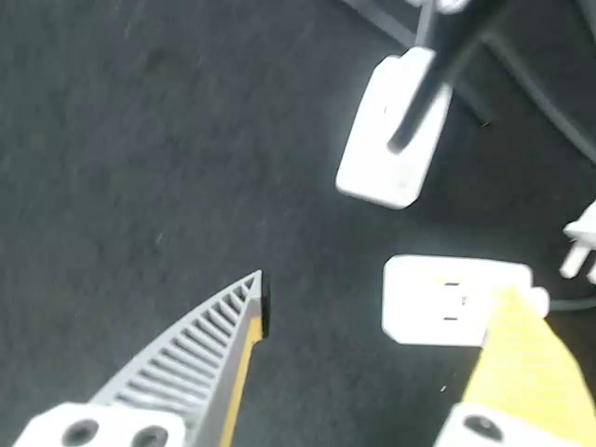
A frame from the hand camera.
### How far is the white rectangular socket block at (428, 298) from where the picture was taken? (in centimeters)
15.0 cm from the camera.

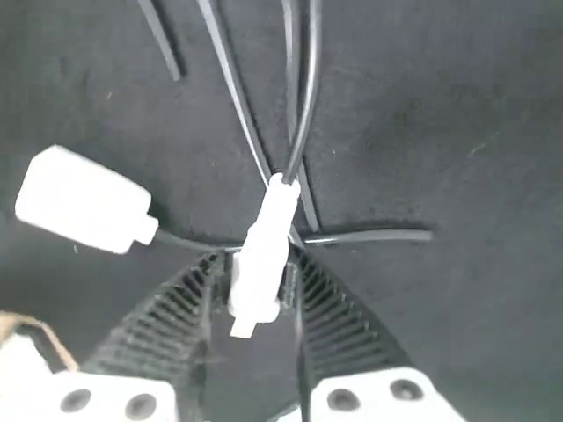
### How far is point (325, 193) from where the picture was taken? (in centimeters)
18.3 cm from the camera.

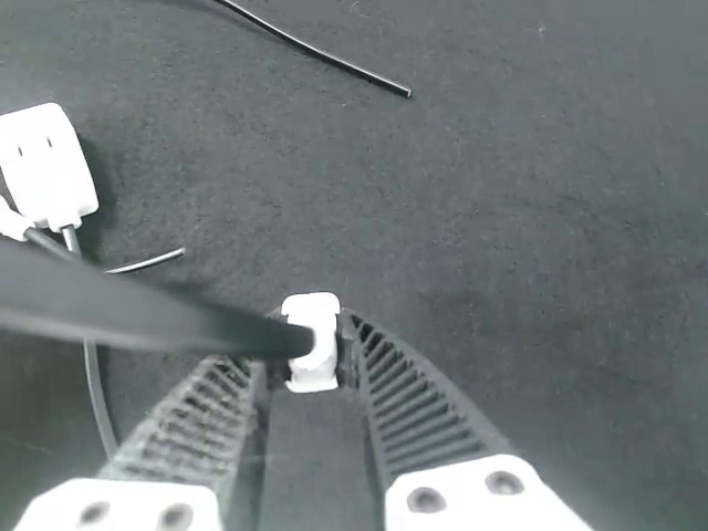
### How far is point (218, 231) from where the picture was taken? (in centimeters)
22.4 cm from the camera.

